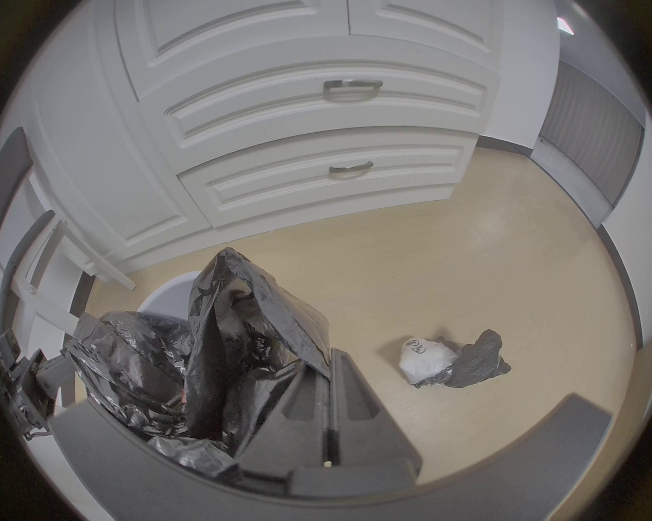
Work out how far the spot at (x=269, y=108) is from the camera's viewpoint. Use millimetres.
Approx. 249 mm.

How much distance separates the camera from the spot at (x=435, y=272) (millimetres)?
Approx. 407 mm.

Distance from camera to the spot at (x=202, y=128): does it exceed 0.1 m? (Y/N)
Y.

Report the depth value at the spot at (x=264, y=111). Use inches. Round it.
Approx. 10 in.

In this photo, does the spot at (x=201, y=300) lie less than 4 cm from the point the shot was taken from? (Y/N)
N.

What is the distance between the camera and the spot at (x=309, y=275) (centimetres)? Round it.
Approx. 43 cm.

